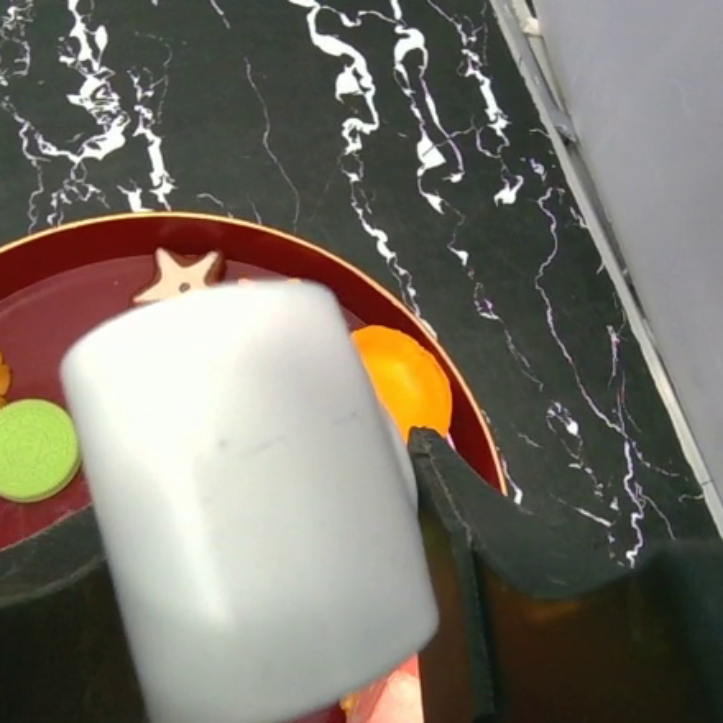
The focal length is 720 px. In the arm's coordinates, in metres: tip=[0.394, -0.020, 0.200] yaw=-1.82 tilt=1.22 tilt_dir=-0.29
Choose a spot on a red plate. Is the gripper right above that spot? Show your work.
Red plate: pixel (28, 298)
Going straight down, the gripper lands at: (313, 443)
Offset right in the picture ≈ -0.127 m
Offset up in the picture ≈ 0.108 m
Picture right, in the arm's axes = (cos(yaw), sin(yaw)) = (cos(-1.82), sin(-1.82)) = (-0.247, -0.969)
Picture up, in the arm's axes = (-sin(yaw), cos(yaw)) = (0.969, -0.247)
Move = offset right × picture right + offset up × picture up = -0.127 × (-0.247, -0.969) + 0.108 × (0.969, -0.247) = (0.136, 0.096) m
New position = tip + move = (0.394, -0.020) + (0.136, 0.096) = (0.530, 0.076) m
Distance to move = √(0.136² + 0.096²) = 0.166 m
Lined up (within 0.02 m)? 0.166 ≥ 0.02, so no
